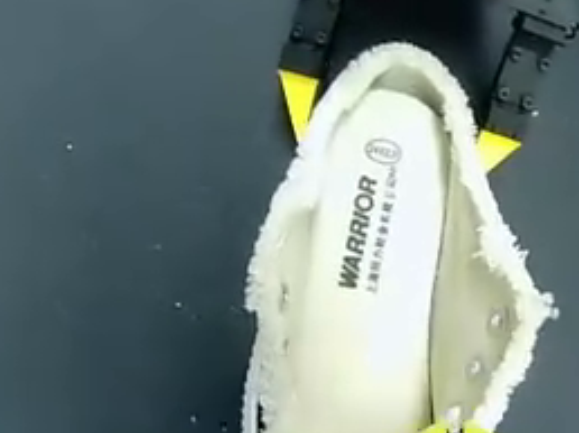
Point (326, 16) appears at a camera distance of 209 mm.
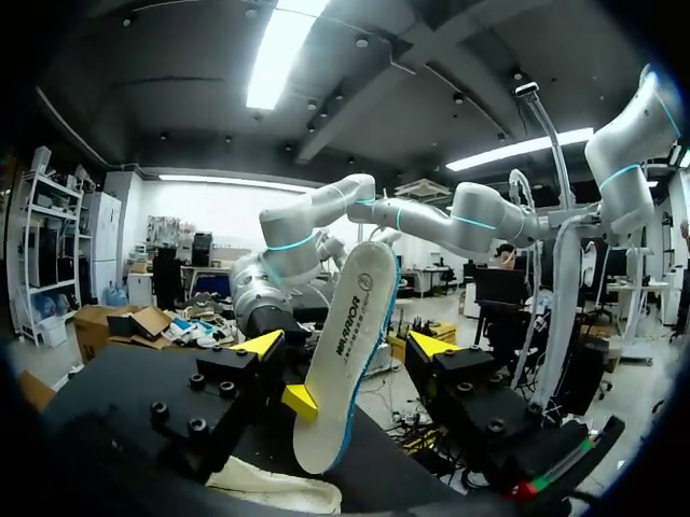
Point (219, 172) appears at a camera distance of 3751 mm.
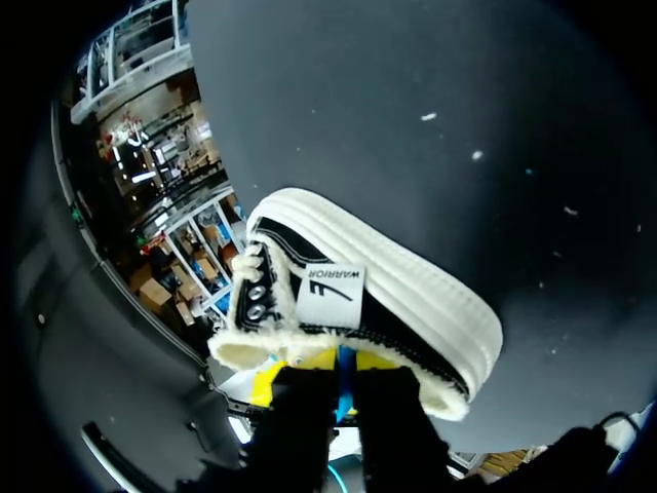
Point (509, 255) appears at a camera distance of 70 mm.
